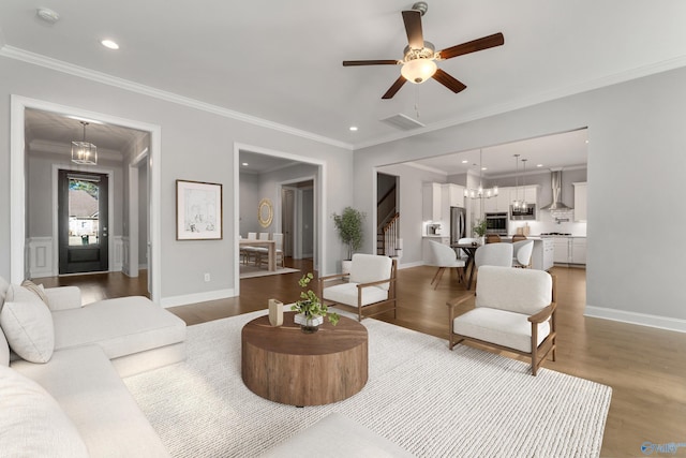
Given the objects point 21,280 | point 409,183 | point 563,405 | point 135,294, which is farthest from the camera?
point 409,183

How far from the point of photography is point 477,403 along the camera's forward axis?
204 cm

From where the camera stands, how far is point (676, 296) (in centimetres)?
344

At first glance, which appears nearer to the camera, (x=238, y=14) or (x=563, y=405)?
(x=563, y=405)

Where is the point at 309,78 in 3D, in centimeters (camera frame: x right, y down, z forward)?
(-43, -190, 388)

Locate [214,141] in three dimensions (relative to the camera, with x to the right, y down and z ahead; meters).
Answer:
(-2.03, -1.40, 4.87)

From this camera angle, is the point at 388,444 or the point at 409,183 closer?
the point at 388,444

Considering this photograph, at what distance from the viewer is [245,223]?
33.9 feet

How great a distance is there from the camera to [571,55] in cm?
334

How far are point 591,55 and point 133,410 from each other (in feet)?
16.1

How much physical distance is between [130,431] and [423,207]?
8921mm

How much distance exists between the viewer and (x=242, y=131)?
5195 millimetres

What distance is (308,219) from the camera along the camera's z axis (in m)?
10.9

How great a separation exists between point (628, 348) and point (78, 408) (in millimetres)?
4234

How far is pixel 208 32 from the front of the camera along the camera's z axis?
2969 millimetres

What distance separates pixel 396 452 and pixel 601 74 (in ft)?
15.7

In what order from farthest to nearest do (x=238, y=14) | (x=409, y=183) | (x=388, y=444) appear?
(x=409, y=183) > (x=238, y=14) > (x=388, y=444)

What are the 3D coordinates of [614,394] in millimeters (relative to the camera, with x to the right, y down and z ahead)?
(1917, 1164, 2162)

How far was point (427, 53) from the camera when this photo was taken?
2.62 m

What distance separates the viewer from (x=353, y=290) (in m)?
3.73

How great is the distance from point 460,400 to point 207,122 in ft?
16.0

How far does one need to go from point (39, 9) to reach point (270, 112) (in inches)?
109
